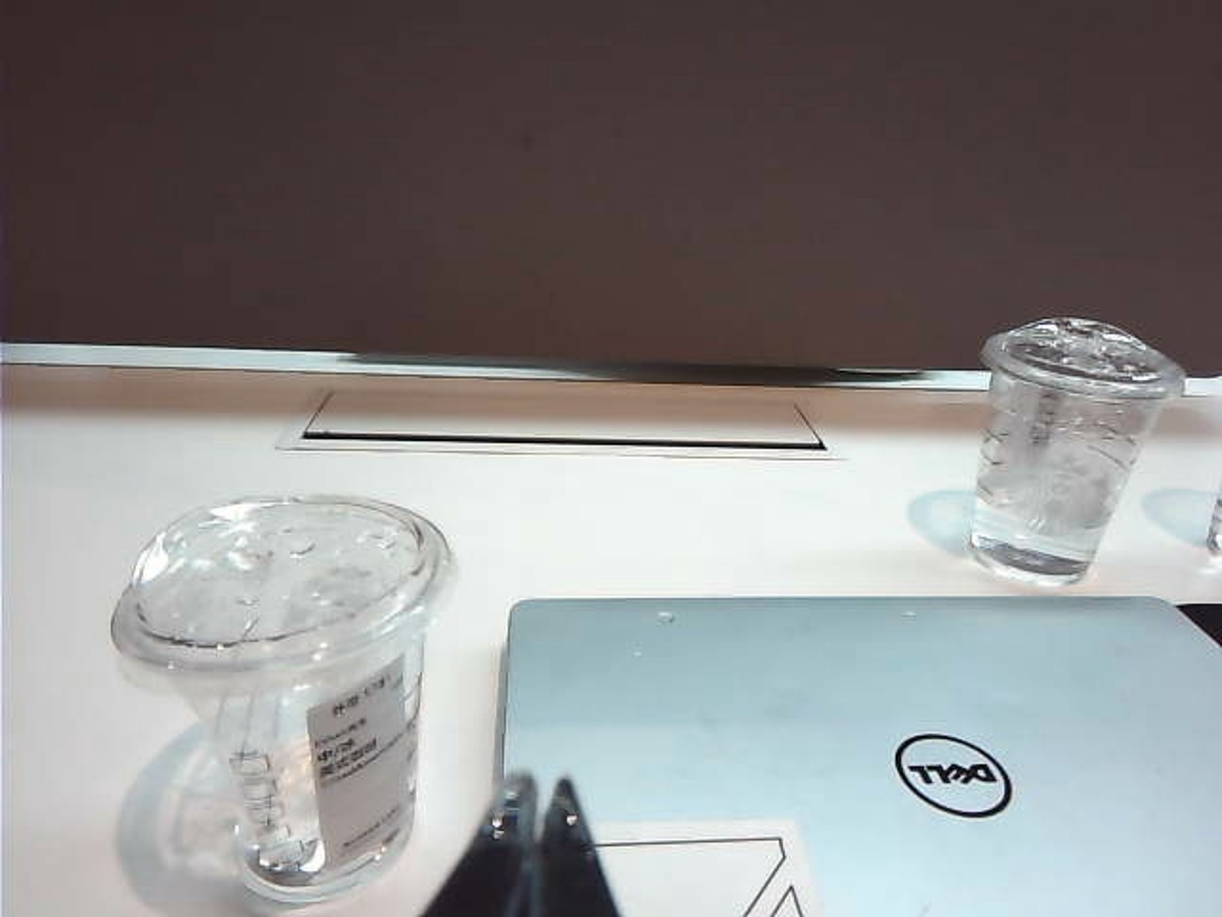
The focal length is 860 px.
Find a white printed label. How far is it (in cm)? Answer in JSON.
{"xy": [365, 747], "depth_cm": 25.5}
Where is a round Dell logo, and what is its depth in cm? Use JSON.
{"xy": [953, 776], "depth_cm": 31.5}
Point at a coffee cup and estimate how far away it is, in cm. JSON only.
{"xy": [289, 690], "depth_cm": 22.5}
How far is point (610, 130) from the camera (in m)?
0.646
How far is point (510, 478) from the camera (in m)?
0.563
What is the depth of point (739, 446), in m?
0.632
